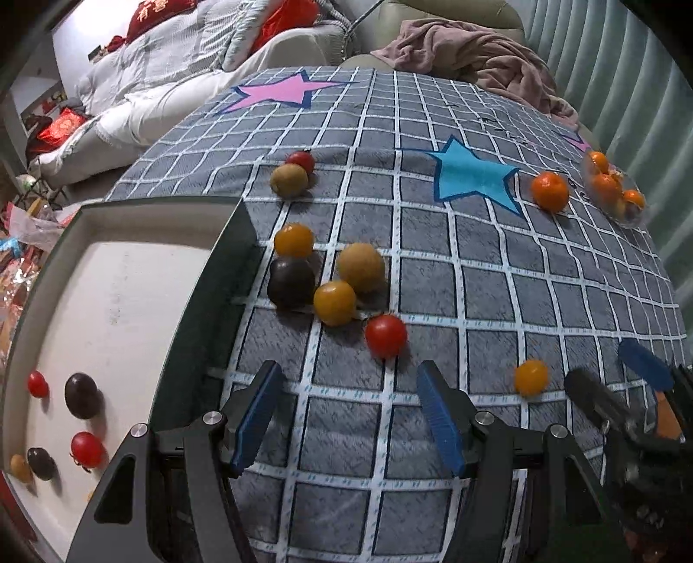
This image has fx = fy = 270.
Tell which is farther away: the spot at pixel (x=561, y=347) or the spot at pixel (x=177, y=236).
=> the spot at pixel (x=177, y=236)
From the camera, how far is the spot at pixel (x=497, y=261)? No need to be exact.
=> around 16 centimetres
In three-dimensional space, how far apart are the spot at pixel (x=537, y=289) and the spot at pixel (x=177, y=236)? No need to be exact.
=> around 25 centimetres
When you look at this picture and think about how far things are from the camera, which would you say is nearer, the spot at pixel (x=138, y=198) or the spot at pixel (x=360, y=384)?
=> the spot at pixel (x=360, y=384)
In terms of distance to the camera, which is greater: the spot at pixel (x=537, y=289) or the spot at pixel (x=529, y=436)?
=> the spot at pixel (x=537, y=289)
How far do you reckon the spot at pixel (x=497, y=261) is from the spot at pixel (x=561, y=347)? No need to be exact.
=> around 7 centimetres
